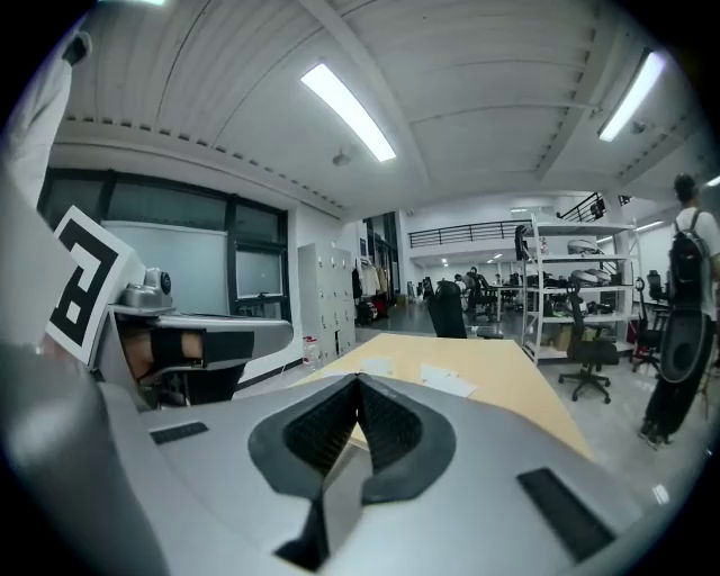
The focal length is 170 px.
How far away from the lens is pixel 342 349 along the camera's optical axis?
2645 millimetres

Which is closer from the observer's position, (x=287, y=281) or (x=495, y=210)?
(x=287, y=281)

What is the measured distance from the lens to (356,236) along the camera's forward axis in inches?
152.30

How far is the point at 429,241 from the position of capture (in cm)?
443.9

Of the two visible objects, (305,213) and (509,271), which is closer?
(305,213)

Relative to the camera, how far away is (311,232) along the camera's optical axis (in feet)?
8.80

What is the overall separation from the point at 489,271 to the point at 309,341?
4777 millimetres

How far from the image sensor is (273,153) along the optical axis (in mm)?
1562

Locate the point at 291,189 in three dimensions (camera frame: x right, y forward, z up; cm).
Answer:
(-101.5, 222.8, 151.8)

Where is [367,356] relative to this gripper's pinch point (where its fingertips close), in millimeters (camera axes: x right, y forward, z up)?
(49, 819, -314)

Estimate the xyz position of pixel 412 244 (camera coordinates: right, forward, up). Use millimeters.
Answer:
(1508, 4692, 1335)

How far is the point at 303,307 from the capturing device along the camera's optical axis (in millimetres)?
2412

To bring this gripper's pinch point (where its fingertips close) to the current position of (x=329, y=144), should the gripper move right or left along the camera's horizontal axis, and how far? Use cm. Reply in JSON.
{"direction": "left", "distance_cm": 34.1}

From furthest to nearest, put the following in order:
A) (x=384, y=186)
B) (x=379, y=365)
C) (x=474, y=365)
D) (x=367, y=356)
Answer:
(x=384, y=186) > (x=367, y=356) > (x=474, y=365) > (x=379, y=365)

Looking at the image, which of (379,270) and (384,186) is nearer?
(384,186)

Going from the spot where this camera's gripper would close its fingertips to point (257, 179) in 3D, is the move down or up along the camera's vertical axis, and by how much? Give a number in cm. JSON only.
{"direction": "up", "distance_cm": 147.7}

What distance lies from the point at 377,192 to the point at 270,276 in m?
2.25

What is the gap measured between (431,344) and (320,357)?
1.66 meters

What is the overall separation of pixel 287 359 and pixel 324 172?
271.6 centimetres

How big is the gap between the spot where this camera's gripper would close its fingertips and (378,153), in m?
1.91

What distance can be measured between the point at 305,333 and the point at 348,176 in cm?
241.1

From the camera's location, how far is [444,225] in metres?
4.21

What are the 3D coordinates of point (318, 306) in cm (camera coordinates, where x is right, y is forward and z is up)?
(-55.2, 225.4, -21.0)

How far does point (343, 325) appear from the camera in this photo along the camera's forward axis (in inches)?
106.52

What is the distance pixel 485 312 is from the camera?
3311 mm

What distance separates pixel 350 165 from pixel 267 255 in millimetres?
1754

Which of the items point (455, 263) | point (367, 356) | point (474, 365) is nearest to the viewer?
point (474, 365)
